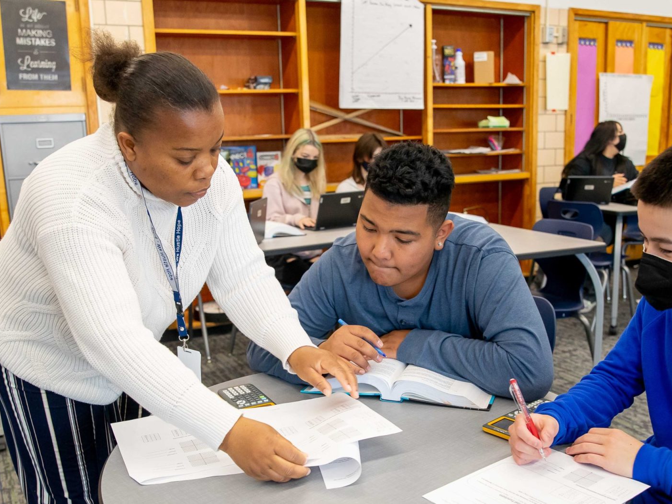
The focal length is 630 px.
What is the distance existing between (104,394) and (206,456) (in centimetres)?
36

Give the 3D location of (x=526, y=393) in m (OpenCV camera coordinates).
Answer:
(0.38, 0.28, 1.23)

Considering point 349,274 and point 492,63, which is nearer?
point 349,274

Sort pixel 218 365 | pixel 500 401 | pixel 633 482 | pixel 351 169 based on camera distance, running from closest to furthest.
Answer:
pixel 633 482 → pixel 500 401 → pixel 218 365 → pixel 351 169

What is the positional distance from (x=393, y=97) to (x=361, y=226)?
376 cm

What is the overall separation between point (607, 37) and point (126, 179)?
5.77m

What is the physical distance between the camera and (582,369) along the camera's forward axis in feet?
10.8

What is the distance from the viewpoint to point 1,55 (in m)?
3.74

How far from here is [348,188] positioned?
4103 mm

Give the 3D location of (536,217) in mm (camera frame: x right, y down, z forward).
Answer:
(1861, -321, 5724)

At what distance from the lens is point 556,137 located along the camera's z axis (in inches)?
221

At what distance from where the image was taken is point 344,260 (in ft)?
4.93

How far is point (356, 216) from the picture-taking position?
348 cm

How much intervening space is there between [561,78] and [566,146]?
0.61m

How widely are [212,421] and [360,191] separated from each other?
2.52m

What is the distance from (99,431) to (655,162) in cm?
119

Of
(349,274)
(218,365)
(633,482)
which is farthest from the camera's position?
(218,365)

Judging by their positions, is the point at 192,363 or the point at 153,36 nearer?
the point at 192,363

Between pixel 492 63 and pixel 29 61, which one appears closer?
pixel 29 61

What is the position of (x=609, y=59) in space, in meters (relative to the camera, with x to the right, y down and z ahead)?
(2.57, -1.82, 5.76)

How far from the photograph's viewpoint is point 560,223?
3227mm

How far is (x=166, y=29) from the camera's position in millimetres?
4248

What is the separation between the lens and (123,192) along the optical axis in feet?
3.61
